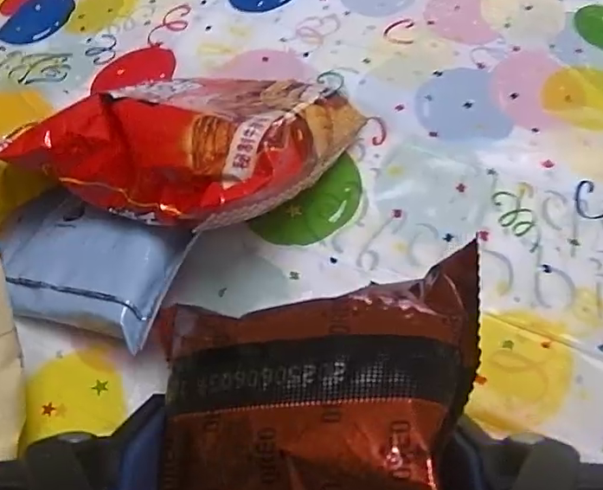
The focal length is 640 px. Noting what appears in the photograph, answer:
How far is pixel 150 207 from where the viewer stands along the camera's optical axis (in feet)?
0.616

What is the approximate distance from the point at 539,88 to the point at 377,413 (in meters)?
0.206

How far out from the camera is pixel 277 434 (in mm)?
114

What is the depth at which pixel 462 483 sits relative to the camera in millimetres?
99

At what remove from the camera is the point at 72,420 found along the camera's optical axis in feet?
0.615

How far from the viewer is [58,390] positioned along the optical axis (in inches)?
7.63

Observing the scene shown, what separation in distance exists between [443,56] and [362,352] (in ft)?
0.657

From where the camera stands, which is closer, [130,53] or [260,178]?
[260,178]

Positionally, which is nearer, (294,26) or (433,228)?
(433,228)

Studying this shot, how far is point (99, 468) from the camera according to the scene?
0.092 metres

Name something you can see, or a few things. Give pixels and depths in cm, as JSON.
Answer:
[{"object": "crinkly copper-red foil packet", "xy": [317, 406], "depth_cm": 11.4}]

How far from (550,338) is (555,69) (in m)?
0.141

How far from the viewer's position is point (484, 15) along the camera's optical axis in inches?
11.83

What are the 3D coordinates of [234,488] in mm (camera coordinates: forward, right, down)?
(116, -13, 46)

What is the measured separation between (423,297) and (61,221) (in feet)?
0.462

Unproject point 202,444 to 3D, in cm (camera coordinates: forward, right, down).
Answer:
(11.9, -1.9, 3.8)

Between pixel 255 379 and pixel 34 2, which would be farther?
pixel 34 2

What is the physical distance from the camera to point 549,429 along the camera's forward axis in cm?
17.9
